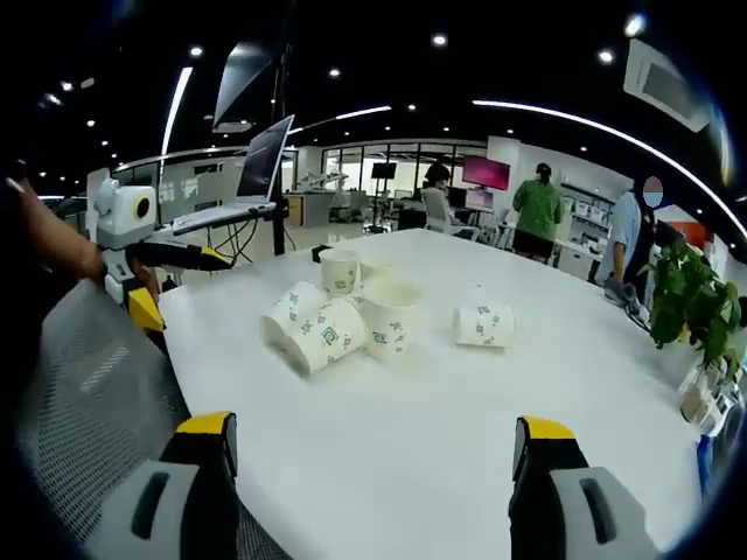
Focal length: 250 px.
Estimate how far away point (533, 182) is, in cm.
180.6
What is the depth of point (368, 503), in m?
0.14
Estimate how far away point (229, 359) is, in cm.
27.4
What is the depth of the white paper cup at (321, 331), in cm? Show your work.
True size ~ 6.0 cm
Edges: (310, 315), (339, 358)
Size in pixels = sqrt((339 - 310)**2 + (358 - 315)**2) = 52 px
Distance = focal length * true size / size in pixels = 250 * 6.0 / 52 = 28.8 cm
